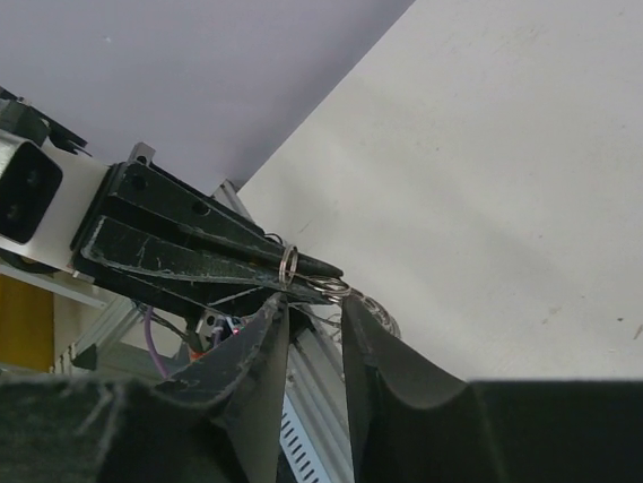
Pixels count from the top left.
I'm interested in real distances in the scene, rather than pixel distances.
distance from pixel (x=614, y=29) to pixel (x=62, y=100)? 758 mm.
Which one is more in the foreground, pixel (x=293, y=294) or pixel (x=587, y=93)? Pixel (x=293, y=294).
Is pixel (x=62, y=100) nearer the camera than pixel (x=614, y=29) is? No.
